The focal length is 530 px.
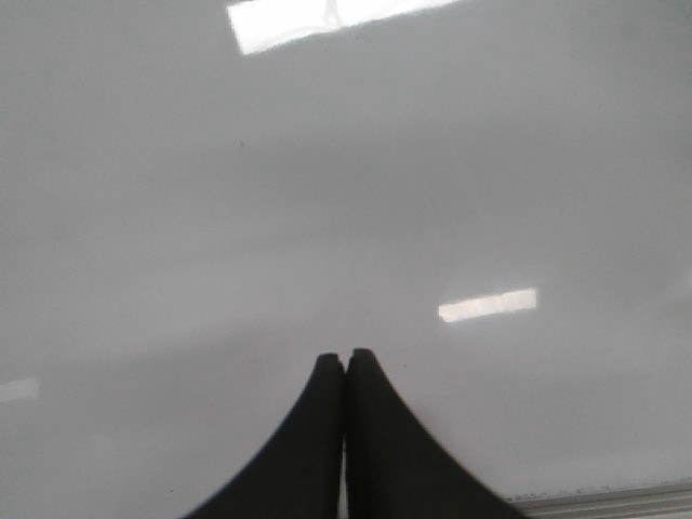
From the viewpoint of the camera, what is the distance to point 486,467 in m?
0.185

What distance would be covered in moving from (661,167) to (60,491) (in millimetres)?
242

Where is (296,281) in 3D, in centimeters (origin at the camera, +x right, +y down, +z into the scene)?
(-1.6, 1.2, 19.1)

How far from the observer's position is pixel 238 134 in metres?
0.191

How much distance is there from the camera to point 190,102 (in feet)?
0.628

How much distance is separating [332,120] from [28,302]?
5.03 inches

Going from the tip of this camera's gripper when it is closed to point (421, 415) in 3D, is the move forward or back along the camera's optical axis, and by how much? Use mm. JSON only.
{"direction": "forward", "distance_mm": 71}

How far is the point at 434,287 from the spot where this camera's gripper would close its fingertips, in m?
0.079

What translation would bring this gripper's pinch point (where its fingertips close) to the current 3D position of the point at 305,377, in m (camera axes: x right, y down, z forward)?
(-0.016, 0.015, 0.074)

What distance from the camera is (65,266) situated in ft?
0.635

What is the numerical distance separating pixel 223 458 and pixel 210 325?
0.157 feet

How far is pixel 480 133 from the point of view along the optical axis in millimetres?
187

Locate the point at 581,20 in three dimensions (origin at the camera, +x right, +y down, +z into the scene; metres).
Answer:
(0.082, -0.078, 0.185)

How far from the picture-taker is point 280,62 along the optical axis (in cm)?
18.9

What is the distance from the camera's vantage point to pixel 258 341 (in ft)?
0.627

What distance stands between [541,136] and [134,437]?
0.589ft

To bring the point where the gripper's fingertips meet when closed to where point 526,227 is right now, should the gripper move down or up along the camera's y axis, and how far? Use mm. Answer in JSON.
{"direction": "up", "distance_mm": 39}

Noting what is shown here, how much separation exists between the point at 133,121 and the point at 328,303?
0.095 metres

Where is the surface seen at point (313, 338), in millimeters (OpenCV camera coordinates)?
(-11, 33, 190)

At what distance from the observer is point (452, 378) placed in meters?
0.187

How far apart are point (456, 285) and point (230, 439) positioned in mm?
97

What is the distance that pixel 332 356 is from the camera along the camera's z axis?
4.36 inches
